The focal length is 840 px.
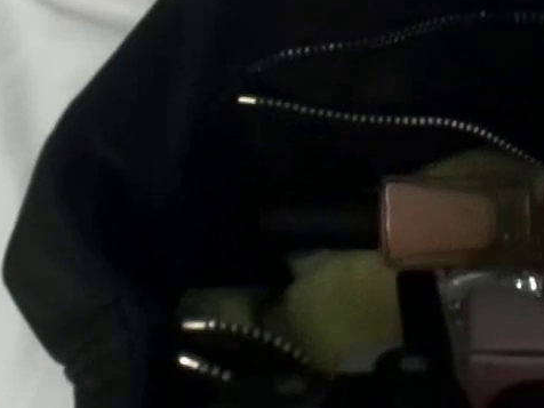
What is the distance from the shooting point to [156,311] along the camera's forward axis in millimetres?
155

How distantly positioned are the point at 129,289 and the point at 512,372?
6.9cm

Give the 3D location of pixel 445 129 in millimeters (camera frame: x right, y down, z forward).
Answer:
(46, -20, 221)

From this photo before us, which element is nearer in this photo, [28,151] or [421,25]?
[421,25]

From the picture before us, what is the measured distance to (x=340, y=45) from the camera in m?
0.211

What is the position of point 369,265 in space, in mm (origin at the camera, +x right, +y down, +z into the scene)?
(31, 19, 260)

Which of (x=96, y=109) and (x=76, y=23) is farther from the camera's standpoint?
(x=76, y=23)

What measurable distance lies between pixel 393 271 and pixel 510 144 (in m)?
0.058

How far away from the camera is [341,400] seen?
12.4 cm

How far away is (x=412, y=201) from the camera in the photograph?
0.239m

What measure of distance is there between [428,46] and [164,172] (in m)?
0.079

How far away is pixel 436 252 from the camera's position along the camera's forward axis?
242 mm

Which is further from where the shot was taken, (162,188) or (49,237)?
(162,188)

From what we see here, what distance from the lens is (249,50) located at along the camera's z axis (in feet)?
0.669

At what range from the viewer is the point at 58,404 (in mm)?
348

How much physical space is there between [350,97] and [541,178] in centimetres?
6.5

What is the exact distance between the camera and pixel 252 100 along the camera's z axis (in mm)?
213

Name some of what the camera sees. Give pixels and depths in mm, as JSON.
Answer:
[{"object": "pale pink nail polish", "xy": [533, 365], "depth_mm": 134}, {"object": "black bag", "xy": [122, 194], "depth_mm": 173}]
